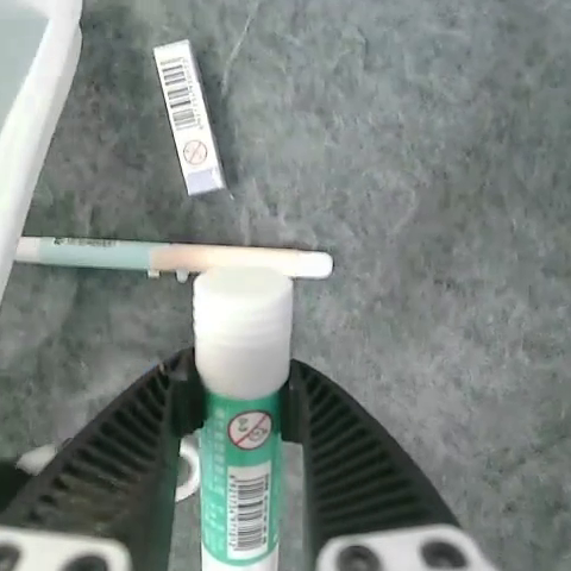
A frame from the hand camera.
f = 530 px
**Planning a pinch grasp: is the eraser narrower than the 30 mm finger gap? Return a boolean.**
True

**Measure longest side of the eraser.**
~66 mm.

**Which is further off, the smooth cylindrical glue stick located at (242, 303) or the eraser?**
The eraser.

